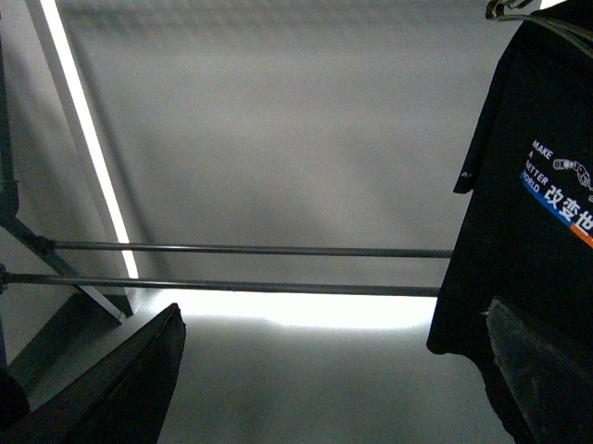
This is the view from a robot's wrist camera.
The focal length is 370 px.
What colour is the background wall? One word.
Grey
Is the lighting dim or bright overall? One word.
Dim
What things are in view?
A black garment with printed text, two horizontal metal rods, a slanted bar, light strips and dark gripper fingers are in view.
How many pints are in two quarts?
Four pints
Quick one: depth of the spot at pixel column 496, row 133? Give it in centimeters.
Approx. 61.7 cm.
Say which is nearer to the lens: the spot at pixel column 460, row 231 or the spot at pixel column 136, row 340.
The spot at pixel column 136, row 340.
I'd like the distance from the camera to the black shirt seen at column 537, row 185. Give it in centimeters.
Approx. 56.9 cm.
